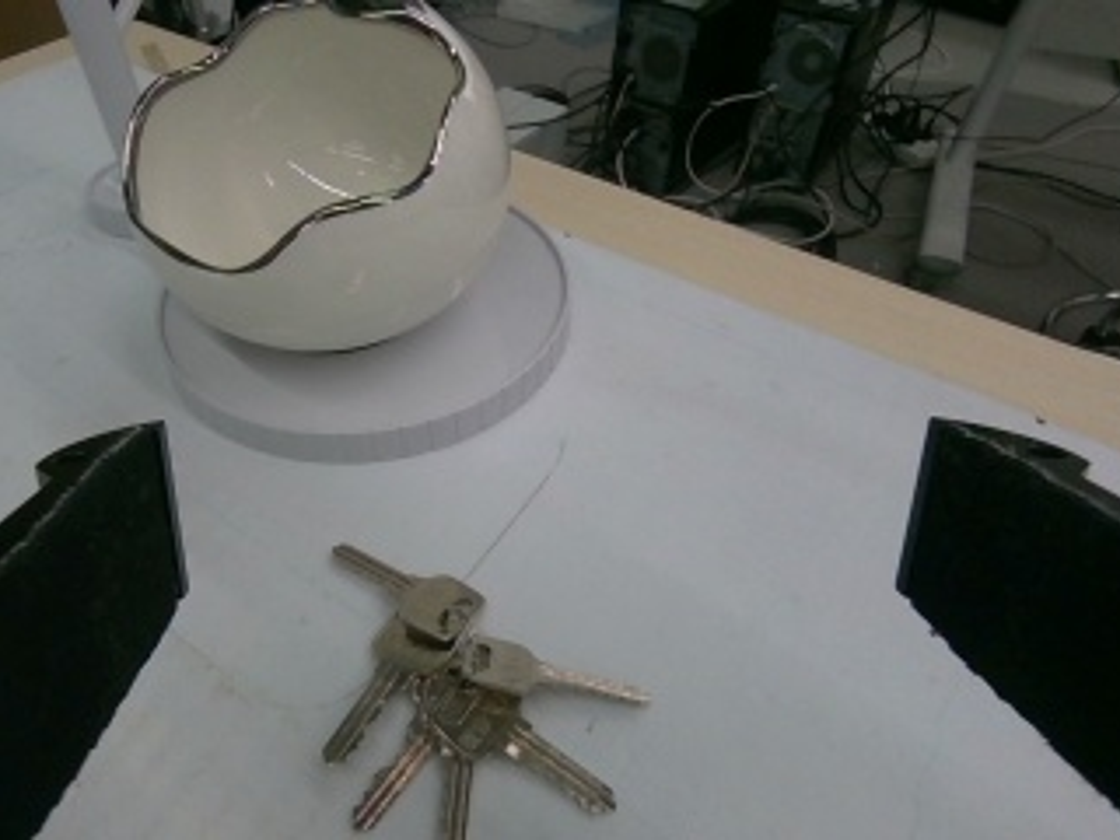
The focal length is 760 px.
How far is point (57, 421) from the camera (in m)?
0.28
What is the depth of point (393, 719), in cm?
20.5
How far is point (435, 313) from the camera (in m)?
0.27
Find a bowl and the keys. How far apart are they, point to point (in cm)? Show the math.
Bowl: at (313, 176), depth ≈ 31.2 cm
Keys: at (456, 694), depth ≈ 20.5 cm
Difference across the image ≈ 18.4 cm
Depth difference = 31.2 - 20.5 = 10.7 cm
Distance = sqrt(difference across the image^2 + depth difference^2) = sqrt(18.4^2 + 10.7^2) = 21.3 cm
